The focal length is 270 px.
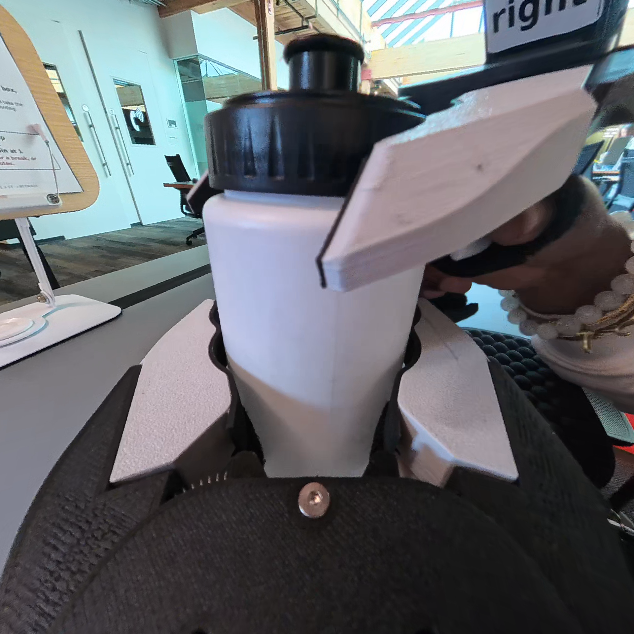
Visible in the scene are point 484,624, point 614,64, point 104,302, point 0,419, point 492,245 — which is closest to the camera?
point 484,624

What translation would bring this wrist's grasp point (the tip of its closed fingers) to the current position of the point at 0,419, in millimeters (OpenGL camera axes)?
(-280, -100, -92)

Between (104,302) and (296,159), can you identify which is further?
(104,302)

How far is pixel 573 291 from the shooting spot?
0.452ft

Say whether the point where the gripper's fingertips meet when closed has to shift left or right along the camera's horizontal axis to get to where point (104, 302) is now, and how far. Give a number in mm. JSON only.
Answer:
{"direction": "left", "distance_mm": 351}

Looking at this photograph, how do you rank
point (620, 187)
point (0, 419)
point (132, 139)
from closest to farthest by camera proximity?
point (0, 419) → point (620, 187) → point (132, 139)

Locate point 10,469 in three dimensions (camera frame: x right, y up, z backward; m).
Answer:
(-0.227, -0.113, -0.197)

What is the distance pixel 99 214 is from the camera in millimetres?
3982

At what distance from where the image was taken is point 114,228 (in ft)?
13.719

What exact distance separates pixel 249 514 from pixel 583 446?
0.254 meters

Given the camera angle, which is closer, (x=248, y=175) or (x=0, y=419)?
(x=248, y=175)

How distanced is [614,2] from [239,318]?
166 mm

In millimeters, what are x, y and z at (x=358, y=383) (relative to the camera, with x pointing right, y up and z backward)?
(13, -20, -81)

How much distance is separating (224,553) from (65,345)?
419 mm

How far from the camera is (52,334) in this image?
34.9 cm

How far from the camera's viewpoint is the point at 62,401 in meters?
0.254

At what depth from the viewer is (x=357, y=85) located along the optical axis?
66 mm

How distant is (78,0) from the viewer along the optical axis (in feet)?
10.745

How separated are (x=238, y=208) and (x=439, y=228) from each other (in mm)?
44

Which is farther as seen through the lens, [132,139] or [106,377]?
[132,139]

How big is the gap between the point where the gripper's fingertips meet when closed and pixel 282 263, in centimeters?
8.2

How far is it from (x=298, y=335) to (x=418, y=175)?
45 millimetres

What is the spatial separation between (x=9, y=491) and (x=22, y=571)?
22.9cm

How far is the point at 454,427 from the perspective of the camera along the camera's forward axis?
0.066 m

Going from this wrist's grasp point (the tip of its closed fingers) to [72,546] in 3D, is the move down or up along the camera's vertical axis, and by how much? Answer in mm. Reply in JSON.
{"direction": "down", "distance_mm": 50}

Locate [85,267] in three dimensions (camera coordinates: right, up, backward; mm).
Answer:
(-2358, 505, -2704)

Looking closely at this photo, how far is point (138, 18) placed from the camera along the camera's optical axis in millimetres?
3878
